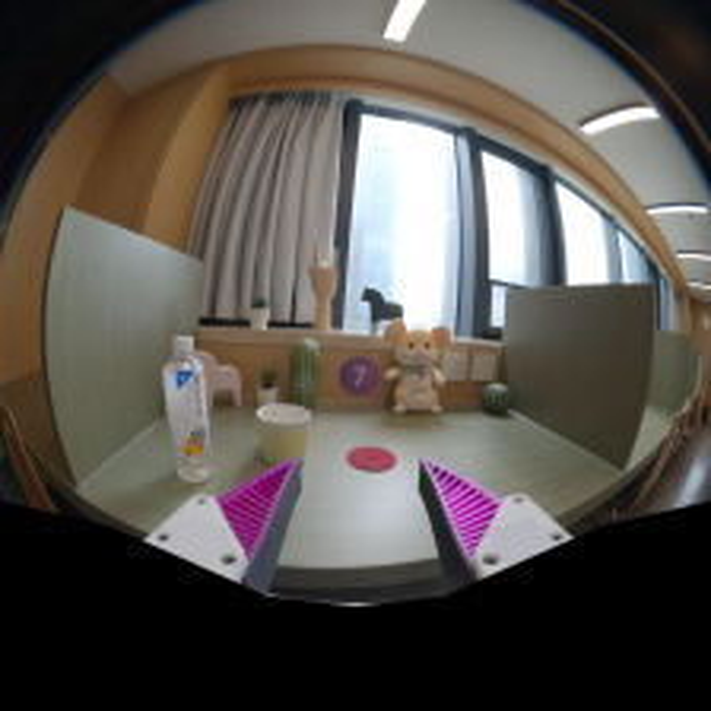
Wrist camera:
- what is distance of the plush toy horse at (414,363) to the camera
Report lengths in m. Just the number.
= 0.747
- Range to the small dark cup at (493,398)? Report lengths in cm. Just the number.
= 75.5
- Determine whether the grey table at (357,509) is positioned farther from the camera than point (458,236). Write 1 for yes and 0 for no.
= 0
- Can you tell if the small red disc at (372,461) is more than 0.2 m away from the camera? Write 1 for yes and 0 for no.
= 1
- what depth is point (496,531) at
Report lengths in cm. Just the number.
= 7.0
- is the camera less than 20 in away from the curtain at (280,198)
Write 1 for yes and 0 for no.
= 0
